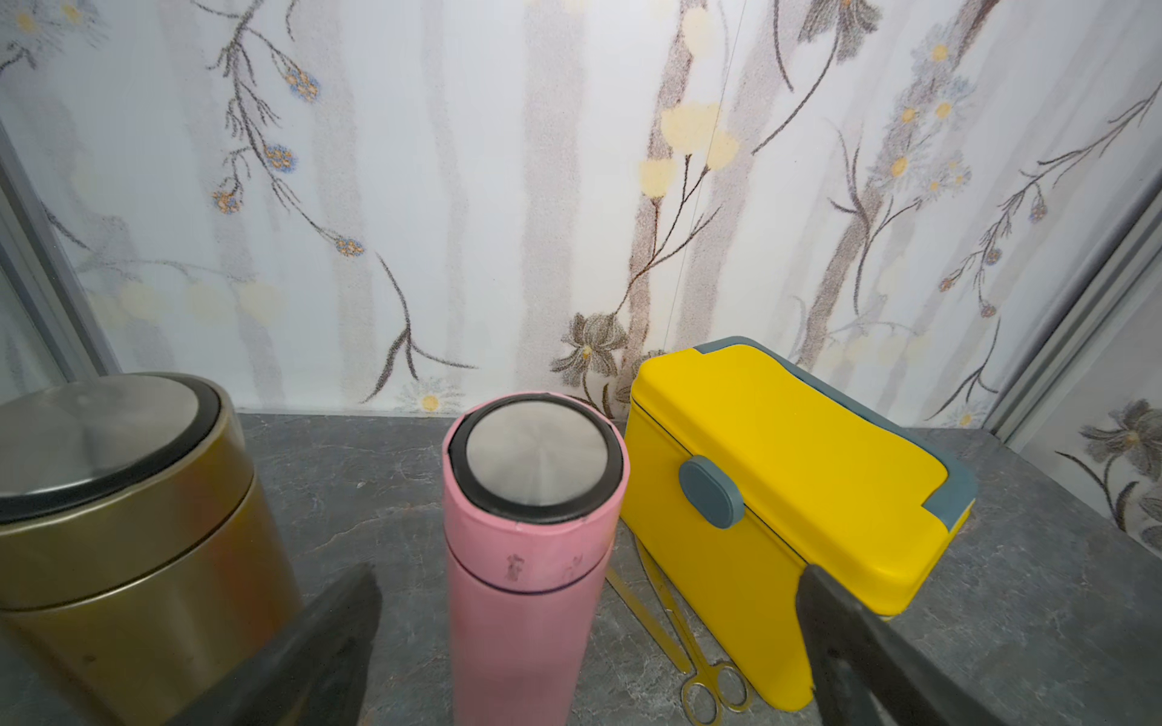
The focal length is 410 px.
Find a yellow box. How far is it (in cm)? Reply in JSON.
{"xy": [785, 503], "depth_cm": 22.8}
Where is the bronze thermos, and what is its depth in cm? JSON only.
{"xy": [125, 533], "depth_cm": 10.3}
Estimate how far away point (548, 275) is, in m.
0.437
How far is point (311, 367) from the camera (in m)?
0.437
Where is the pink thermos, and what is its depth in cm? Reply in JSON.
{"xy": [525, 616], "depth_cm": 13.3}
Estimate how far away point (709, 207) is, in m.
0.429
